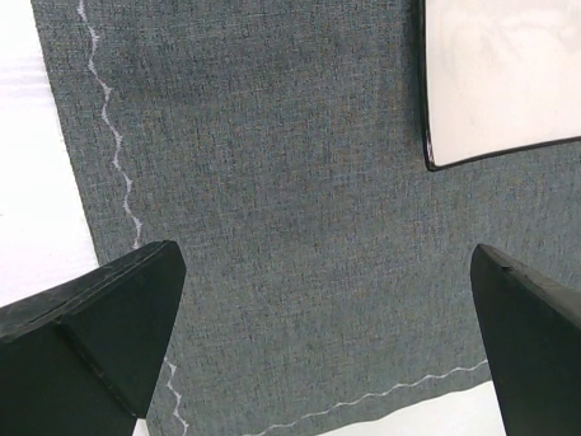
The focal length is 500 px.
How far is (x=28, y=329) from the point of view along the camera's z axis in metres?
0.086

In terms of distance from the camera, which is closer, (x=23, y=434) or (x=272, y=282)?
(x=23, y=434)

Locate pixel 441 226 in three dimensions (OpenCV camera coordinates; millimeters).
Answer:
(89, 5, 286)

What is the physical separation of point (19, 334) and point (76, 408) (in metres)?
0.025

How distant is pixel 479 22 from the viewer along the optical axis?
0.227 meters

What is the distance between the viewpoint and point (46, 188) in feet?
0.747

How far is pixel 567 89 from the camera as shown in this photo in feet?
0.823

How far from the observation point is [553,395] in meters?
0.089

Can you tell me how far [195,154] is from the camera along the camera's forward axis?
0.770ft

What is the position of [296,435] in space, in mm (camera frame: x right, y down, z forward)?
(5, 145, 338)

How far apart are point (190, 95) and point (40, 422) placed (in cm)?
15.9

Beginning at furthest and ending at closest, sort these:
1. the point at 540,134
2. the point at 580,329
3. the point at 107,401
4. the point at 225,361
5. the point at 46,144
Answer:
the point at 225,361
the point at 540,134
the point at 46,144
the point at 107,401
the point at 580,329

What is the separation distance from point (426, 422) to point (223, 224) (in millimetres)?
230

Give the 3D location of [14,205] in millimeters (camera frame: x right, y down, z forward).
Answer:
(-120, -6, 228)

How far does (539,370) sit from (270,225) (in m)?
0.177

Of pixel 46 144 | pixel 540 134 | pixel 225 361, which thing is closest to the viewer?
pixel 46 144

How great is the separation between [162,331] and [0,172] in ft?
0.421

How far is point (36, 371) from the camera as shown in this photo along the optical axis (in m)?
0.087

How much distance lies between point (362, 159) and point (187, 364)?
0.495ft

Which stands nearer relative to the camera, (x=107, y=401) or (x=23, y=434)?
(x=23, y=434)

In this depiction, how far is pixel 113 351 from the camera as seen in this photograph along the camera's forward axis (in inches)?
4.46

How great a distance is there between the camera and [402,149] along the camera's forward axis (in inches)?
10.08

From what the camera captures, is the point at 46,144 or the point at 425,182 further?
the point at 425,182
